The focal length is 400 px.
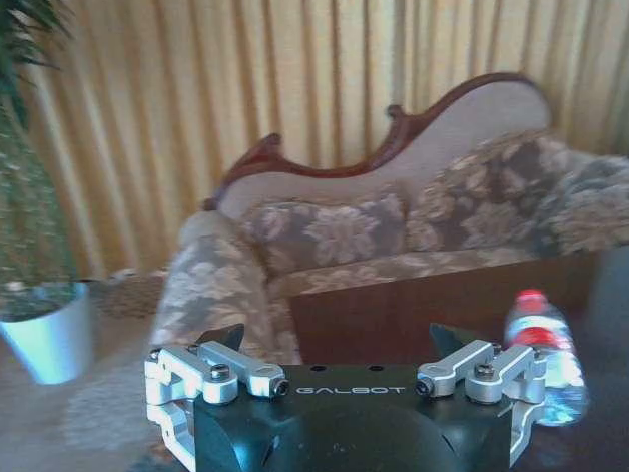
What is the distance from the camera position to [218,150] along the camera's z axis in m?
2.21

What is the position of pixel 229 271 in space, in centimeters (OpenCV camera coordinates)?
(-26.5, 11.0, 124.1)

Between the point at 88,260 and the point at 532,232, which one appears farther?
the point at 88,260

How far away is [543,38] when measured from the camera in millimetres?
2320

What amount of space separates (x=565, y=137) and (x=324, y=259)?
1.92 meters

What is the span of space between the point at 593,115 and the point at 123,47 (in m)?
2.85

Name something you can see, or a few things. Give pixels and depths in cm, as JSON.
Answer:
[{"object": "bottle", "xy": [559, 367], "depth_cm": 40.2}]

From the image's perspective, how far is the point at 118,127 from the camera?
2.05 m

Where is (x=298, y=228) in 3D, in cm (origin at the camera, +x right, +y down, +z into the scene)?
(-6.0, -2.7, 154.4)

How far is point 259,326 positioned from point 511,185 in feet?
4.00

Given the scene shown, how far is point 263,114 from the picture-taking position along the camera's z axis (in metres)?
2.17

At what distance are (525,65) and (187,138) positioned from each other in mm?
2035

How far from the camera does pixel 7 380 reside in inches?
66.90

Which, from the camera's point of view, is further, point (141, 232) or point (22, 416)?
point (141, 232)

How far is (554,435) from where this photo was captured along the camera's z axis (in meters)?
0.39

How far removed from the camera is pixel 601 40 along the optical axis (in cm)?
241.4

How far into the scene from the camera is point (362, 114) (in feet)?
7.34
